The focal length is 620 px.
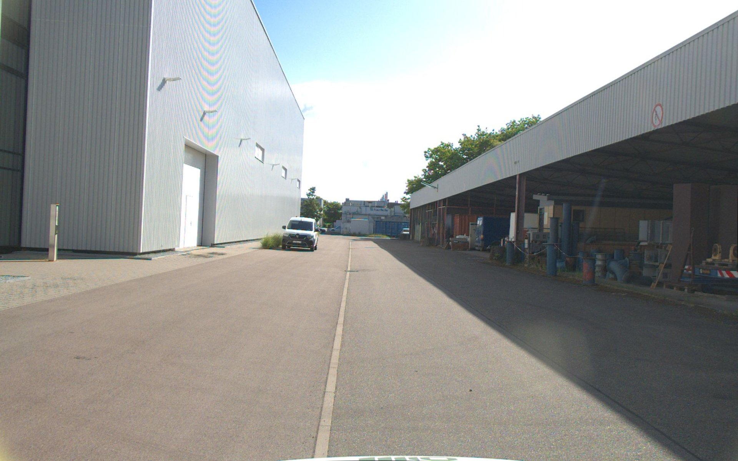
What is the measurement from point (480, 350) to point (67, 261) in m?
14.6

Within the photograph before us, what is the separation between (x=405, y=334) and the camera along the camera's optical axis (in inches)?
352

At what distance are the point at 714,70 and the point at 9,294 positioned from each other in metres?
14.0

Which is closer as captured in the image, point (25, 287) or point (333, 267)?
point (25, 287)

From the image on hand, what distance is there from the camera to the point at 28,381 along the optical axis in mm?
5400

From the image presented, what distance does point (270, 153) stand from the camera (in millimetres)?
50240

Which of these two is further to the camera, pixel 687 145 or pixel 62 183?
pixel 687 145

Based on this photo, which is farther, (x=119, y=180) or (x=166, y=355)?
(x=119, y=180)

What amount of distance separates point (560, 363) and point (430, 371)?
4.99 feet

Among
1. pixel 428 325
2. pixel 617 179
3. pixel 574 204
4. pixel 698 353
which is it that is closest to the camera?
pixel 698 353

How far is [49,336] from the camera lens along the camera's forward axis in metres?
7.25

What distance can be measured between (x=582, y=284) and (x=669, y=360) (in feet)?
35.0

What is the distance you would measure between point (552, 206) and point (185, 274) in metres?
19.1

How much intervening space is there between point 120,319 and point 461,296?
7753 mm

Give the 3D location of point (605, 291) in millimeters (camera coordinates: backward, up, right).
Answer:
(-15928, -1591, 5908)

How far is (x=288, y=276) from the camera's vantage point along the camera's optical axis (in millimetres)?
18045

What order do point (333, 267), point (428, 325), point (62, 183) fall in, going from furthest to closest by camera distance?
point (333, 267)
point (62, 183)
point (428, 325)

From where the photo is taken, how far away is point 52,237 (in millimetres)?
17271

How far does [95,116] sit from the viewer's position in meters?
20.3

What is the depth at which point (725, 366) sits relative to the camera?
7017mm

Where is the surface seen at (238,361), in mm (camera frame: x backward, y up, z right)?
(-6789, -1405, -1489)

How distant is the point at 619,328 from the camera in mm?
9926

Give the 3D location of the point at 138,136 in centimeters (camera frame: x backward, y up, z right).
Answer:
(-2036, 281, -776)
